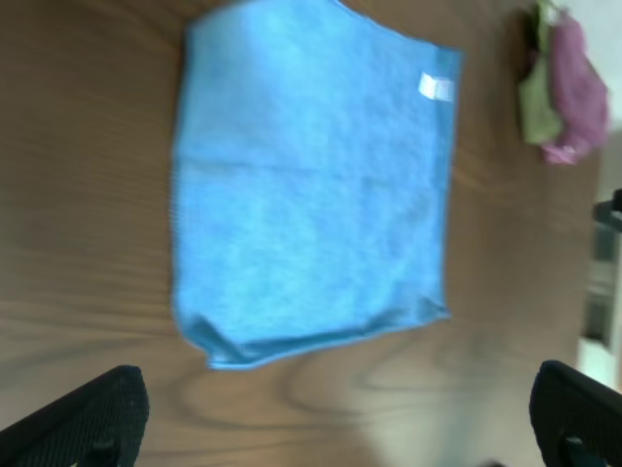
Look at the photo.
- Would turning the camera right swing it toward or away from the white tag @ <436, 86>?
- Toward
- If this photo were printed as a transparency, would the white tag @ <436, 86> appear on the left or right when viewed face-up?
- Right
